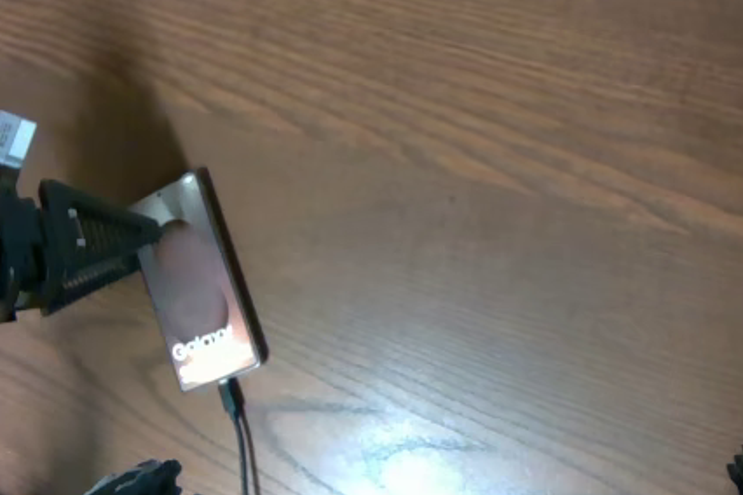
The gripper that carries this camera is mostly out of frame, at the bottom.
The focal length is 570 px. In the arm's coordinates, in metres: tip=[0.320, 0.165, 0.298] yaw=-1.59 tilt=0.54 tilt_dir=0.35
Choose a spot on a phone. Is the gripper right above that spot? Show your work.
Phone: at (190, 264)
Where the gripper would land: (534, 365)
Gap right in the image ≈ -0.263 m
Gap up in the image ≈ 0.075 m
Image right, in the arm's axes = (cos(yaw), sin(yaw)) = (cos(-1.59), sin(-1.59)) = (-0.019, -1.000)
Image up, in the arm's axes = (-sin(yaw), cos(yaw)) = (1.000, -0.019)
Move = gap right × image right + gap up × image up = -0.263 × (-0.019, -1.000) + 0.075 × (1.000, -0.019) = (0.080, 0.262) m
New position = tip + move = (0.320, 0.165) + (0.080, 0.262) = (0.400, 0.427) m
Distance to move = √(0.080² + 0.262²) = 0.274 m
Lined up (within 0.02 m)? 0.274 ≥ 0.02, so no
